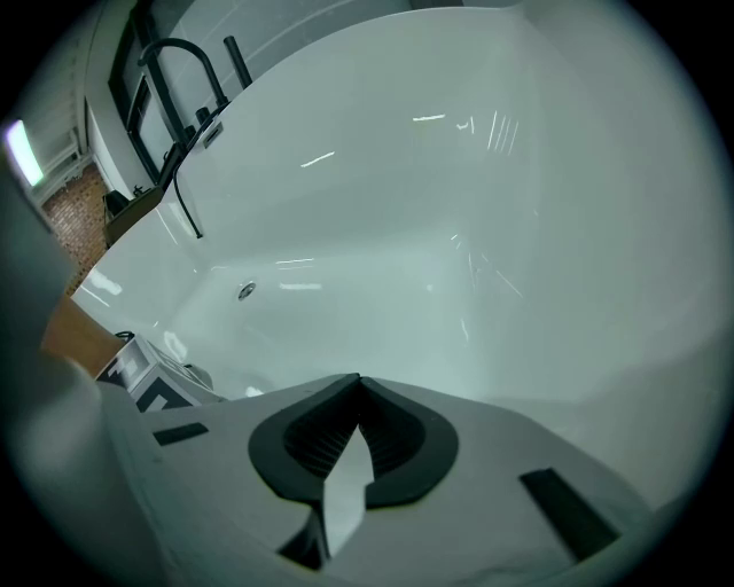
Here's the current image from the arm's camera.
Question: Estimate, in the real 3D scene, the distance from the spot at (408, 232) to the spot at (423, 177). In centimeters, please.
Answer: roughly 10.8 centimeters

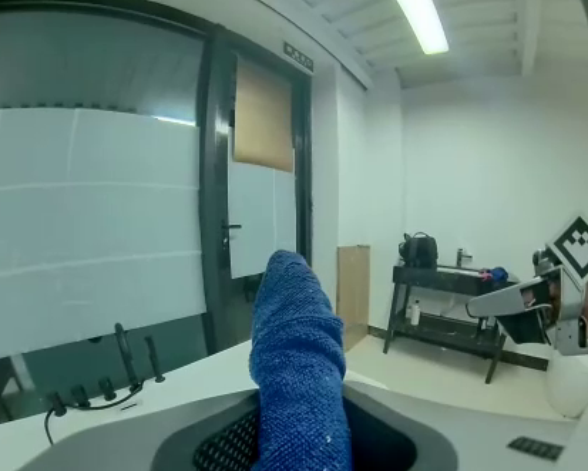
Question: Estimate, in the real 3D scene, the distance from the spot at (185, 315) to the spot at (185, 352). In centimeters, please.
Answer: roughly 24.8 centimeters

